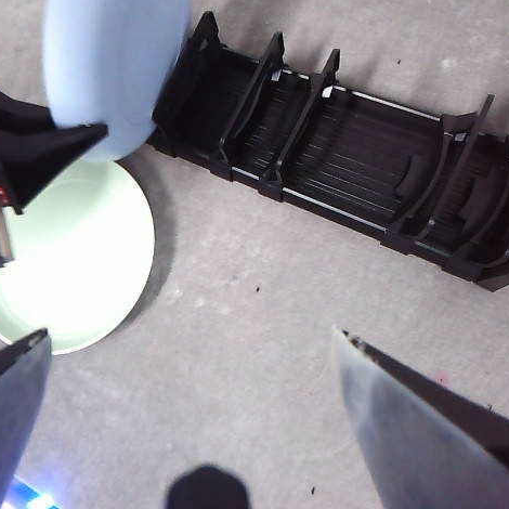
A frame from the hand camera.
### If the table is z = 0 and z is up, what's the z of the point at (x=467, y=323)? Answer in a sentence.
The point at (x=467, y=323) is 0.000 m above the table.

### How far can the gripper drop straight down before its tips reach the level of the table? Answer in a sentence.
The tool tip's height over the table is 0.296 m.

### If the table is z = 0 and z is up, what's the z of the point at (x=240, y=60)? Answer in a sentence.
Measured up from the table, the point at (x=240, y=60) is at 0.019 m.

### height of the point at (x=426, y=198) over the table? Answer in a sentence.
Relative to the table, the height of the point at (x=426, y=198) is 0.027 m.

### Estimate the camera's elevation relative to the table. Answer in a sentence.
The lens's height over the table is 0.427 m.

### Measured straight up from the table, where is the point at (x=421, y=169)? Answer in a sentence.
Relative to the table, the height of the point at (x=421, y=169) is 0.016 m.

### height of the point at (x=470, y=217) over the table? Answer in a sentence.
Relative to the table, the height of the point at (x=470, y=217) is 0.017 m.

